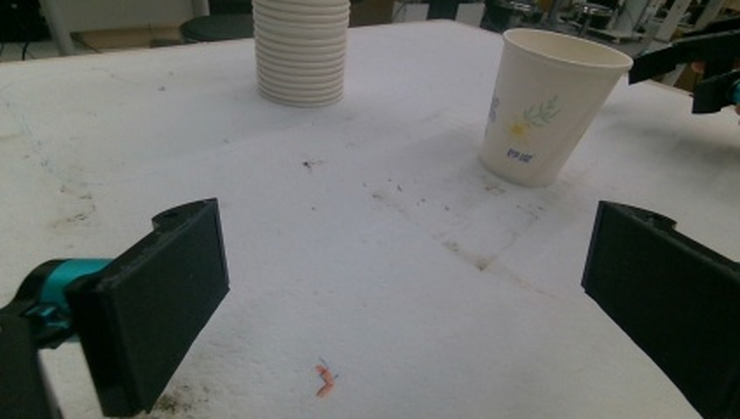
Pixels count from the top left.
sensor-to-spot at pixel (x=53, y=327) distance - 61 mm
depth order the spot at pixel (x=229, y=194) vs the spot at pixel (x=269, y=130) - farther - The spot at pixel (x=269, y=130)
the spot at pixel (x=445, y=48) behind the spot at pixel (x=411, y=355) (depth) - 389 mm
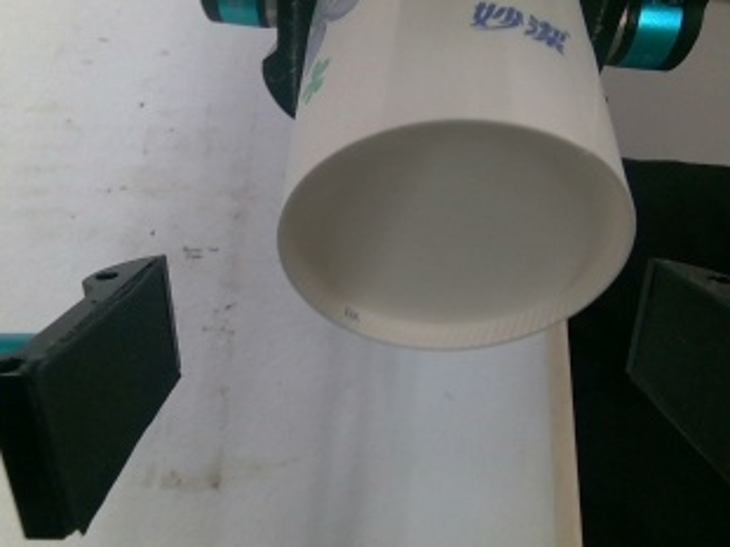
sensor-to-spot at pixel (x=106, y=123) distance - 250 mm
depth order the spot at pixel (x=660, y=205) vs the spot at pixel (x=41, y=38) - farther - The spot at pixel (x=660, y=205)
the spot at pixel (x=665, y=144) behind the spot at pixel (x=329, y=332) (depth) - 768 mm
